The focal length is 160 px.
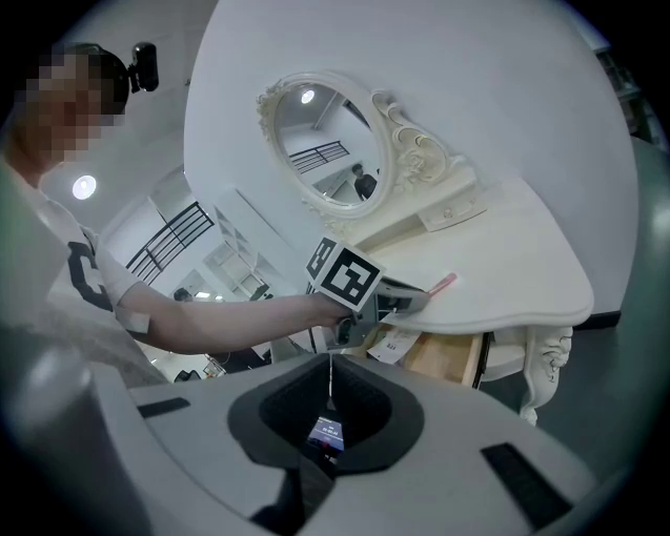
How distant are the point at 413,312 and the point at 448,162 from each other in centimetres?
42.9

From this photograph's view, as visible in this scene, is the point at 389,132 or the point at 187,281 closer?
the point at 389,132

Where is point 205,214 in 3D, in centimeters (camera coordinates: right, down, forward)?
(-290.1, -123.1, 292.2)

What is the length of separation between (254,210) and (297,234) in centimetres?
54.0

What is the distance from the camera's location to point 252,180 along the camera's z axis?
106.4cm

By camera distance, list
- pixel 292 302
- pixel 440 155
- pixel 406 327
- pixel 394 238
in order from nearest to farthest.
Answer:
pixel 292 302 → pixel 406 327 → pixel 440 155 → pixel 394 238

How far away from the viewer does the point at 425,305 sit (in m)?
0.248

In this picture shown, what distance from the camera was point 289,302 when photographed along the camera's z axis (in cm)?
22.6

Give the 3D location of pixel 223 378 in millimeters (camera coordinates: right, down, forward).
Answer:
(-55, 54, 58)

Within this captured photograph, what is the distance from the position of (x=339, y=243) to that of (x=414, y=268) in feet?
0.874

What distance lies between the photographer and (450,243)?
324mm

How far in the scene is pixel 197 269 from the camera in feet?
8.615

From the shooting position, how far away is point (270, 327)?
211 mm

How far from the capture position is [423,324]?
228 mm

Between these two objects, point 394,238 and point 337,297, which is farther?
point 394,238

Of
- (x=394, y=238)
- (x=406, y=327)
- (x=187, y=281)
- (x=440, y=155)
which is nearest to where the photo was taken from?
(x=406, y=327)

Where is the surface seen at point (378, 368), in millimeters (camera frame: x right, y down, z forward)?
(25, 57, 80)

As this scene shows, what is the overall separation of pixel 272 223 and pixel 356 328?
1374 mm

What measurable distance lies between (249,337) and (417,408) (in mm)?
228

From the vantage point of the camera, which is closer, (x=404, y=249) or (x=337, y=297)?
(x=337, y=297)

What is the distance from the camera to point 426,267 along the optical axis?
33.1 centimetres

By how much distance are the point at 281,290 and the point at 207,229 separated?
8.334ft

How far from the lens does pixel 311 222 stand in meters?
1.019
